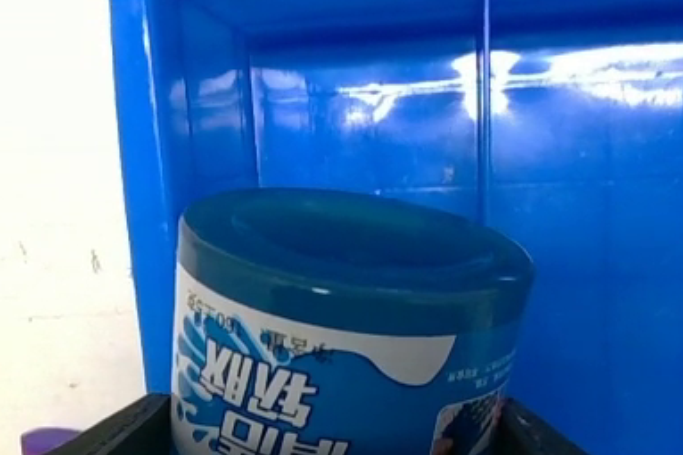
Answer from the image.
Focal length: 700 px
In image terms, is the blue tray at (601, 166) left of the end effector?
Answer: No
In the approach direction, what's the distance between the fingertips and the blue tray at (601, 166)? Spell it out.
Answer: Eleven centimetres
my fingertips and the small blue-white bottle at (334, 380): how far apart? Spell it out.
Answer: Four centimetres
